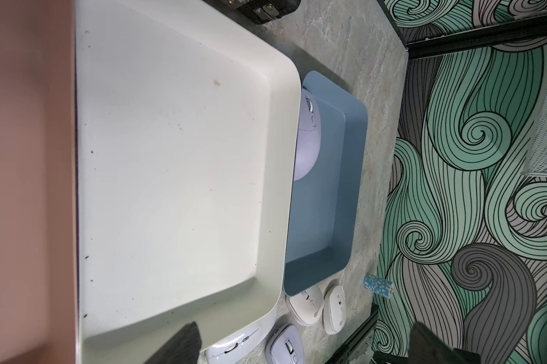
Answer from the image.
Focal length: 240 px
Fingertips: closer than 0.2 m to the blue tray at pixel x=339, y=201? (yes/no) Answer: No
